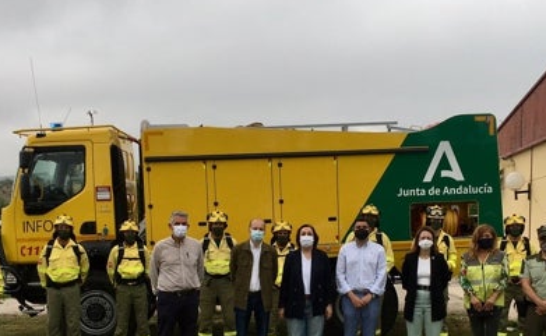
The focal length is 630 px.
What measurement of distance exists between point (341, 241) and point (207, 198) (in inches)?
80.3

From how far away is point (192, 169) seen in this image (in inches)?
358

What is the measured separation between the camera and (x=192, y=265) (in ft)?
22.2

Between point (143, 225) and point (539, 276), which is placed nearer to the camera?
point (539, 276)

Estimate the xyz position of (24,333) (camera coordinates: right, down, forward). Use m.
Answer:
(-4.27, 2.85, 10.60)

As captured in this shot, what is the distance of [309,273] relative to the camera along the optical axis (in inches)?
261

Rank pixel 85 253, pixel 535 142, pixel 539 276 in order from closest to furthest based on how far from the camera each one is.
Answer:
pixel 539 276
pixel 85 253
pixel 535 142

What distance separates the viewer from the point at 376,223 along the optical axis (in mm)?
8455

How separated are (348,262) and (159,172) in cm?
346

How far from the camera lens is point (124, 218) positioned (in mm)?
9346

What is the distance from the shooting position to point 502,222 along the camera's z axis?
931 cm

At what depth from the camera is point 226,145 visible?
9141 mm

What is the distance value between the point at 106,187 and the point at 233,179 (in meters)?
1.85

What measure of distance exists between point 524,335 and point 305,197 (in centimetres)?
358

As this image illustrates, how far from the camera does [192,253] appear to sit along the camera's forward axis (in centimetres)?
683

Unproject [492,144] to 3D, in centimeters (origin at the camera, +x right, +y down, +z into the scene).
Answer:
(319, -34, 931)

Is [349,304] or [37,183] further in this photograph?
[37,183]

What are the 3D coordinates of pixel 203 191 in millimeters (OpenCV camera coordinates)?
(-1014, 346, 9088)

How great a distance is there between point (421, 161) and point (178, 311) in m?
4.42

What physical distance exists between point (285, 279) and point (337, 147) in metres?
3.10

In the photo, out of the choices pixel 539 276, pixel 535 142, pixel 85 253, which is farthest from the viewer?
pixel 535 142

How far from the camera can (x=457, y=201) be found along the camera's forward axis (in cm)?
925

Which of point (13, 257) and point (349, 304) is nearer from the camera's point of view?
point (349, 304)
